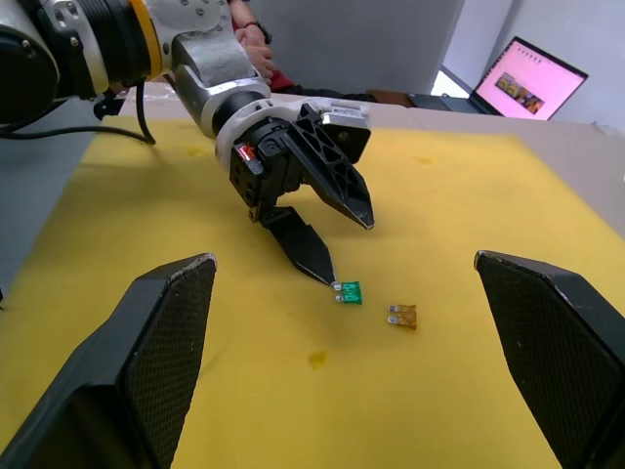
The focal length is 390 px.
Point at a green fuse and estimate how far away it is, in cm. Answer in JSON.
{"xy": [349, 291], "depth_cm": 25.9}
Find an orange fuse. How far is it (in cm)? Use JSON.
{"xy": [402, 316], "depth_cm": 25.2}
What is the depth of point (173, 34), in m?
0.265
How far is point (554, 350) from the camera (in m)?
0.072
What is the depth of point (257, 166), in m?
0.237
